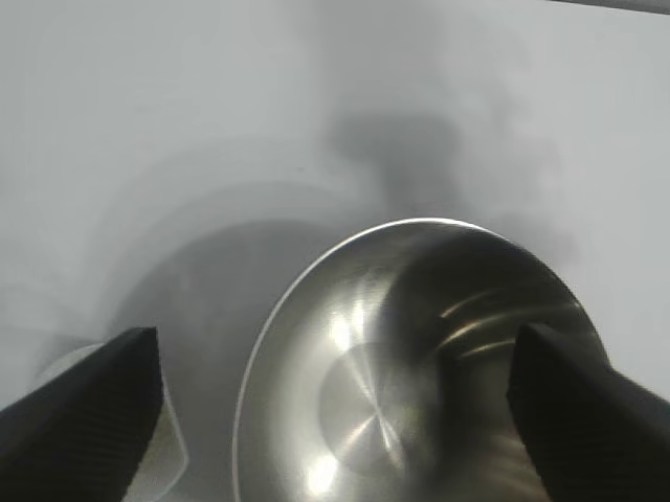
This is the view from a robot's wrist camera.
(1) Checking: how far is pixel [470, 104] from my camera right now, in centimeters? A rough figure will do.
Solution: Roughly 43cm.
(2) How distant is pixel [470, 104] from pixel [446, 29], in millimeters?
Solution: Straight line: 64mm.
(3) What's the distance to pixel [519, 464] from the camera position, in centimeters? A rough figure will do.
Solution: Close to 30cm.
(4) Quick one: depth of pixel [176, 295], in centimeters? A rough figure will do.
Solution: Depth: 32cm.
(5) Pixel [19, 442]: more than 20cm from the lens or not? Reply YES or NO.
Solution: NO
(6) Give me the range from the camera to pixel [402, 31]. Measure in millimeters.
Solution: Pixel [402, 31] sits about 419mm away.
